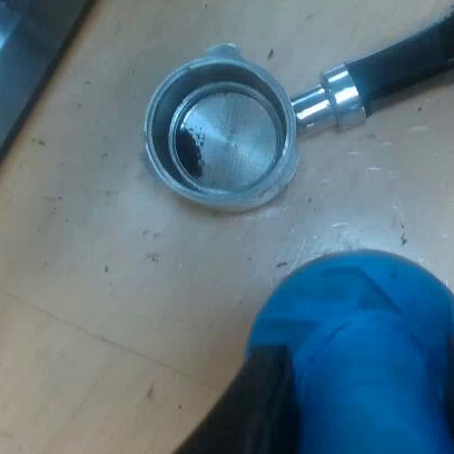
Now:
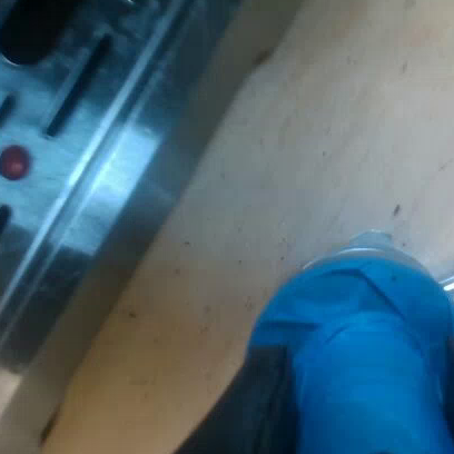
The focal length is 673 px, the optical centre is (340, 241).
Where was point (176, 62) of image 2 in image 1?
out of view
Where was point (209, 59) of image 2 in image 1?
out of view
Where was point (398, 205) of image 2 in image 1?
[272, 49]
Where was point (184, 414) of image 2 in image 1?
[88, 224]
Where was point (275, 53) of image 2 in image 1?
out of view
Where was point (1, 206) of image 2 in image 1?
out of view
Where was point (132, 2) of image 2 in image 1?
out of view
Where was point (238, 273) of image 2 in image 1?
[133, 107]
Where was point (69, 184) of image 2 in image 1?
out of view
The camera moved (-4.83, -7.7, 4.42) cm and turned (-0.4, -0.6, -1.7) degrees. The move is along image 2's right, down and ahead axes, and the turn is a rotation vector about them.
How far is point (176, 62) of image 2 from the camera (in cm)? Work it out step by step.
Match in image 1: out of view, so can't triangulate
Estimated depth: about 21.1 cm
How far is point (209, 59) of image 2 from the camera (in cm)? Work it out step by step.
Match in image 1: out of view, so can't triangulate
Estimated depth: about 21.7 cm
